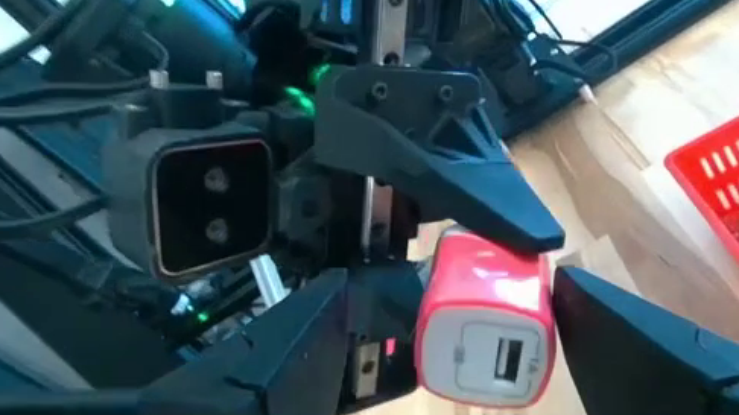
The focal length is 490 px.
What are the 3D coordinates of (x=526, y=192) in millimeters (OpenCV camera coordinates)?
(43, -4, 132)

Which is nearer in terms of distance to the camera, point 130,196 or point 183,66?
point 130,196

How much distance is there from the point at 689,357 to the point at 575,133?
0.454 meters

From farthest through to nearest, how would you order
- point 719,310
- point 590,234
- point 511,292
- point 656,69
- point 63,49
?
1. point 656,69
2. point 590,234
3. point 719,310
4. point 63,49
5. point 511,292

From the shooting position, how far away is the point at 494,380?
0.108 m

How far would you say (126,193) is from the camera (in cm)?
15.7

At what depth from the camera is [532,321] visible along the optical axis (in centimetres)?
10.0

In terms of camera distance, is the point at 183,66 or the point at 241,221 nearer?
the point at 241,221

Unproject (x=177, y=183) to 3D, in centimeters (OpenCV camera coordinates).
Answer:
(-5.8, -0.8, 15.6)

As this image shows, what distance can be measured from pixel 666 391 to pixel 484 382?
49 mm

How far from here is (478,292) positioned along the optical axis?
0.351 feet

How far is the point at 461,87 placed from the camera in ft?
0.530

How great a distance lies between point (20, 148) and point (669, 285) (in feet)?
9.396

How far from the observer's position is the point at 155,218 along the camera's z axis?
15.4 centimetres

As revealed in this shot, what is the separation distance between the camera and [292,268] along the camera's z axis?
0.189m

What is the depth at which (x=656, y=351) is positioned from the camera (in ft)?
0.219

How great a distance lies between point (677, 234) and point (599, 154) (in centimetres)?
13.4

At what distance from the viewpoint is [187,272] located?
0.164 m

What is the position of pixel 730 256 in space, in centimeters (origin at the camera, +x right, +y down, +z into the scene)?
(21.5, 2.9, 27.3)

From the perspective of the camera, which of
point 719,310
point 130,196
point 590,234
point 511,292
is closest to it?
point 511,292

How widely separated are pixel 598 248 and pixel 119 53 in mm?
319

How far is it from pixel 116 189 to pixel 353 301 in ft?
0.273

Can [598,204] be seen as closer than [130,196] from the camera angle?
No
